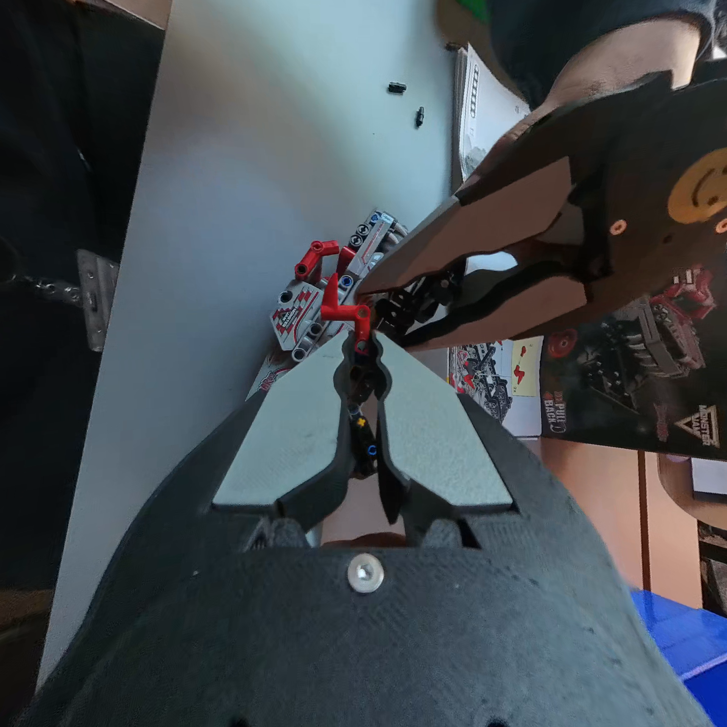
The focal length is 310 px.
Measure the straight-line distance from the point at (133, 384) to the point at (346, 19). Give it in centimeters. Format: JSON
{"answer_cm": 33.2}
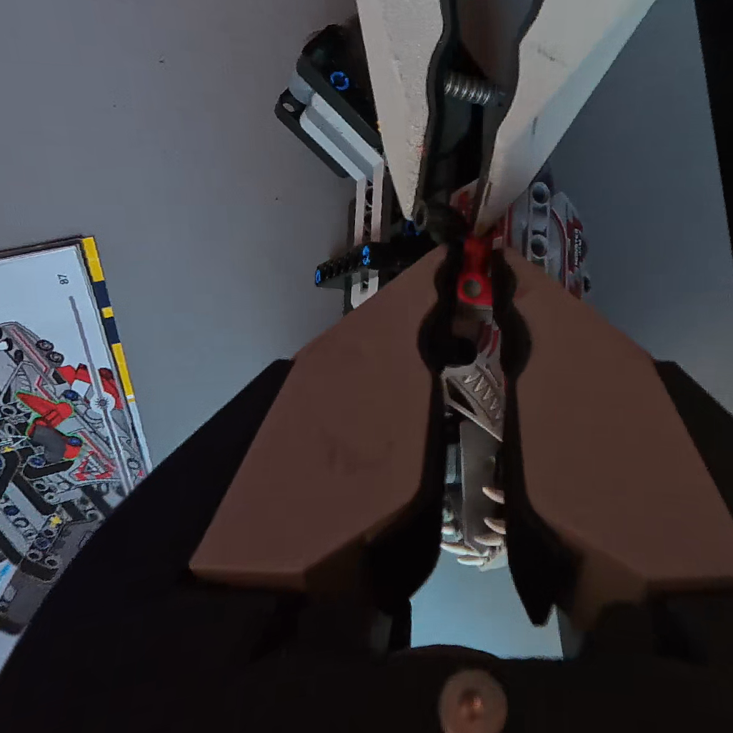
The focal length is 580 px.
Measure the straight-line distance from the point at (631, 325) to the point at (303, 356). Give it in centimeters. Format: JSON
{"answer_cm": 17.3}
